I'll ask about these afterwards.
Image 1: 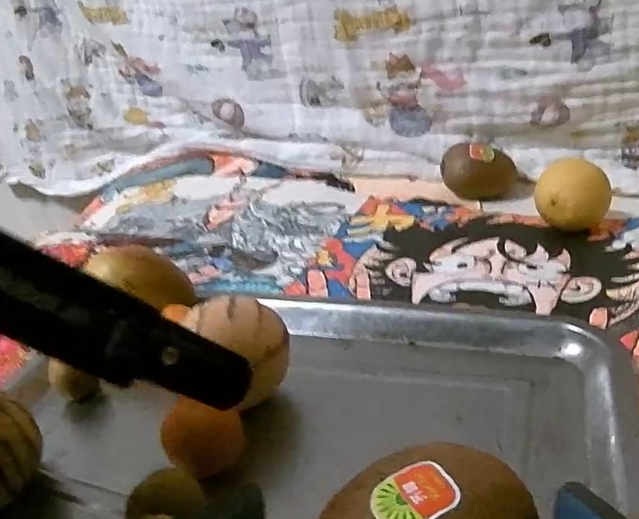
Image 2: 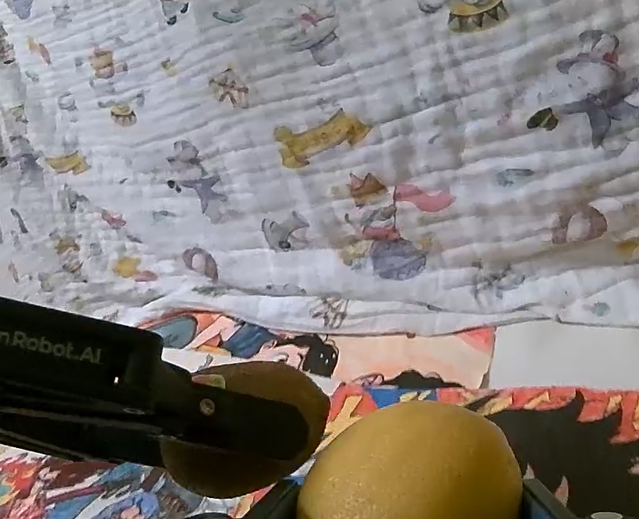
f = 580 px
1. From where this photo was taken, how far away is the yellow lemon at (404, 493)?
around 4.2 in
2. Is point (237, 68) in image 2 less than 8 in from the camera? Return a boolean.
false
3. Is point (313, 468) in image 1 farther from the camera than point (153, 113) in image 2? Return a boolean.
false
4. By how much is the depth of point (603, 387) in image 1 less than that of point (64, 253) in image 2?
15.8 in
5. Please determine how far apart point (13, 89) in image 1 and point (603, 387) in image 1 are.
around 29.9 in
